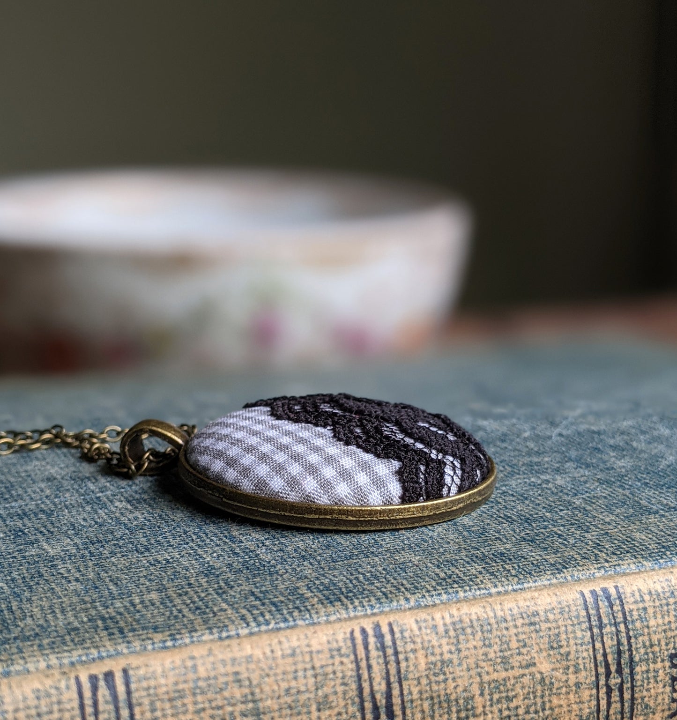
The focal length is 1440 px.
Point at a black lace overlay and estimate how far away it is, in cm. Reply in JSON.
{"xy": [394, 438], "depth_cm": 17.4}
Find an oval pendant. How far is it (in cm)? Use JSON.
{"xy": [338, 464], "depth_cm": 16.9}
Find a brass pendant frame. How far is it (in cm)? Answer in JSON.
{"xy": [336, 512], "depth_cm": 16.7}
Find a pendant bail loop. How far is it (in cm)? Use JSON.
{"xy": [151, 455], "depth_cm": 18.8}
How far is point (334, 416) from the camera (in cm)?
17.9
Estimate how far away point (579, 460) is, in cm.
19.4
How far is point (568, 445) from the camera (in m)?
0.201
